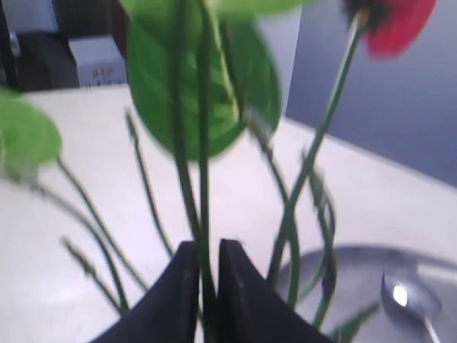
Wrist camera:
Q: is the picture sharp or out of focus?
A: it's pretty blurry and out of focus.
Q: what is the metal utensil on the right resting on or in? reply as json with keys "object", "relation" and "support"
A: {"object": "spoon", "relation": "in", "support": "round grey dish"}
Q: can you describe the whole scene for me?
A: it's a blurry close-up of several thin green stems with rounded green leaves and something red at the top right. behind them is a pale surface with a grey round dish and a spoon at the lower right. a dark shape sits at the bottom, probably part of the gripper.
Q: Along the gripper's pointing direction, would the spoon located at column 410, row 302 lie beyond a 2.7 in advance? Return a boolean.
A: true
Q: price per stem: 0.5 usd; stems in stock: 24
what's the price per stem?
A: it's 0.5 usd per stem.
